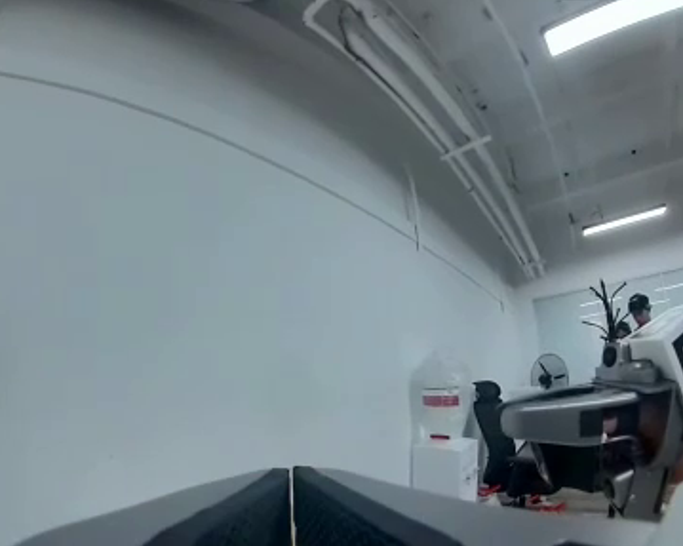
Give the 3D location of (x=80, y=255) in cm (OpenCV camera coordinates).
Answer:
(-67.9, -7.3, 57.6)

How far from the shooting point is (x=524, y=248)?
12.465 feet

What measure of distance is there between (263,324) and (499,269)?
166.42 inches

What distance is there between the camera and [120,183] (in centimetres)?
71.6

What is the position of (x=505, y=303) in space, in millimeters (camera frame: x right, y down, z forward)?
(2366, 376, 3987)

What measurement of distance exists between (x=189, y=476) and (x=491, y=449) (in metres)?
2.115

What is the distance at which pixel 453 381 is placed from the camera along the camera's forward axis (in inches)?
57.41

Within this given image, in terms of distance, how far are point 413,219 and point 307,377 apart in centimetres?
156.7

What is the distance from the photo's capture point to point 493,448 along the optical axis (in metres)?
1.829

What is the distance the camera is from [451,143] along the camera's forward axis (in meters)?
2.009

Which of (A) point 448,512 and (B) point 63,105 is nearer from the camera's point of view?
(A) point 448,512

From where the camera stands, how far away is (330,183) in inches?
60.12

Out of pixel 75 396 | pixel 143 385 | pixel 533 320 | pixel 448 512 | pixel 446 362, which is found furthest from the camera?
pixel 533 320

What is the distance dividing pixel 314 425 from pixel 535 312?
4.856 metres

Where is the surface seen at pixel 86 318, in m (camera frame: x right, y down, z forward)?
(-0.641, 0.095, 0.546)

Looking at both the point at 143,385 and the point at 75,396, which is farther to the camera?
the point at 143,385

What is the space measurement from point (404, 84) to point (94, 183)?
1.624 meters

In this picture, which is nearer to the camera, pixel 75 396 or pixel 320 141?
pixel 75 396

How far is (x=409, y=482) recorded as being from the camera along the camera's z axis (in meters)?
1.355

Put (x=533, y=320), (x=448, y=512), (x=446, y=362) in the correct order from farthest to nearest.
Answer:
1. (x=533, y=320)
2. (x=446, y=362)
3. (x=448, y=512)

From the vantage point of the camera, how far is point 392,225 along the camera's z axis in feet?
6.292

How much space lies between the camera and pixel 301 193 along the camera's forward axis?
133.0 centimetres

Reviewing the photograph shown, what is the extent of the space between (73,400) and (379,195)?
6.169 feet
